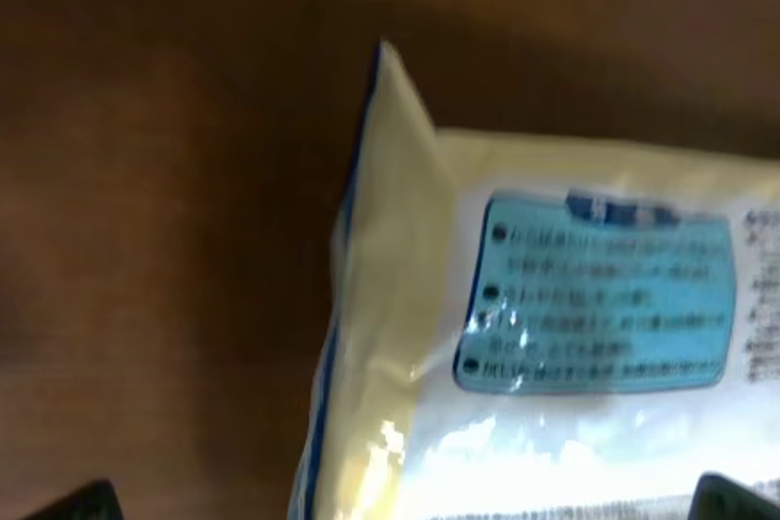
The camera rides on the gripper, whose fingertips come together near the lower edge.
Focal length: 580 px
With respect to the fingers, the snack bag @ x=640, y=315 is located on the right.
Counting only the direction the gripper points, the snack bag is ahead of the jaw tips by three centimetres.
The vertical component of the snack bag's offset from the gripper axis, in the wrist image, is two centimetres up.
